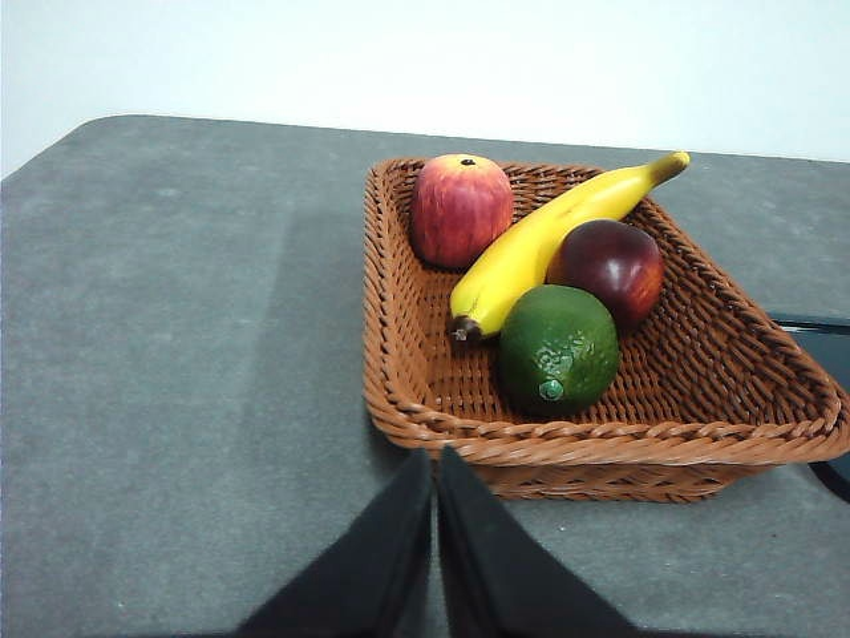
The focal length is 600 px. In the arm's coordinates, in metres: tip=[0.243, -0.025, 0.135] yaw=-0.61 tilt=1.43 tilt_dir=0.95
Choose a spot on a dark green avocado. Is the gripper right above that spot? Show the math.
Dark green avocado: pixel (558, 350)
Spot straight below the gripper: below the image
Gap right in the image ~ 0.057 m
Gap up in the image ~ 0.135 m
Image right, in the arm's axes = (cos(yaw), sin(yaw)) = (cos(-0.61), sin(-0.61)) = (0.820, -0.573)
Image up, in the arm's axes = (-sin(yaw), cos(yaw)) = (0.573, 0.820)
Move = gap right * image right + gap up * image up = 0.057 * (0.820, -0.573) + 0.135 * (0.573, 0.820) = (0.124, 0.078) m
Target = tip + move = (0.243, -0.025) + (0.124, 0.078) = (0.367, 0.053) m
Length of the move = sqrt(0.124**2 + 0.078**2) = 0.146 m
Lined up (within 0.02 m)? 0.146 >= 0.02, so no
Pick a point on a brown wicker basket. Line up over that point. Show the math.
Brown wicker basket: pixel (397, 398)
Spot straight below the gripper: below the image
Gap right in the image ~ -0.012 m
Gap up in the image ~ 0.083 m
Image right, in the arm's axes = (cos(yaw), sin(yaw)) = (cos(-0.61), sin(-0.61)) = (0.820, -0.573)
Image up, in the arm's axes = (-sin(yaw), cos(yaw)) = (0.573, 0.820)
Move = gap right * image right + gap up * image up = -0.012 * (0.820, -0.573) + 0.083 * (0.573, 0.820) = (0.038, 0.075) m
Target = tip + move = (0.243, -0.025) + (0.038, 0.075) = (0.281, 0.050) m
Length of the move = sqrt(0.038**2 + 0.075**2) = 0.084 m
Lined up already (within 0.02 m)? 0.084 >= 0.02, so no
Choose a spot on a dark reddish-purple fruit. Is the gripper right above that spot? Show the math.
Dark reddish-purple fruit: pixel (615, 266)
Spot straight below the gripper: below the image
Gap right in the image ~ 0.100 m
Gap up in the image ~ 0.206 m
Image right, in the arm's axes = (cos(yaw), sin(yaw)) = (cos(-0.61), sin(-0.61)) = (0.820, -0.573)
Image up, in the arm's axes = (-sin(yaw), cos(yaw)) = (0.573, 0.820)
Move = gap right * image right + gap up * image up = 0.100 * (0.820, -0.573) + 0.206 * (0.573, 0.820) = (0.200, 0.112) m
Target = tip + move = (0.243, -0.025) + (0.200, 0.112) = (0.443, 0.087) m
Length of the move = sqrt(0.200**2 + 0.112**2) = 0.229 m
Lined up (within 0.02 m)? 0.229 >= 0.02, so no
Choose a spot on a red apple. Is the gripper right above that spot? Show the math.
Red apple: pixel (460, 210)
Spot straight below the gripper: below the image
Gap right in the image ~ 0.017 m
Gap up in the image ~ 0.267 m
Image right, in the arm's axes = (cos(yaw), sin(yaw)) = (cos(-0.61), sin(-0.61)) = (0.820, -0.573)
Image up, in the arm's axes = (-sin(yaw), cos(yaw)) = (0.573, 0.820)
Move = gap right * image right + gap up * image up = 0.017 * (0.820, -0.573) + 0.267 * (0.573, 0.820) = (0.167, 0.209) m
Target = tip + move = (0.243, -0.025) + (0.167, 0.209) = (0.410, 0.184) m
Length of the move = sqrt(0.167**2 + 0.209**2) = 0.268 m
Lined up (within 0.02 m)? 0.268 >= 0.02, so no
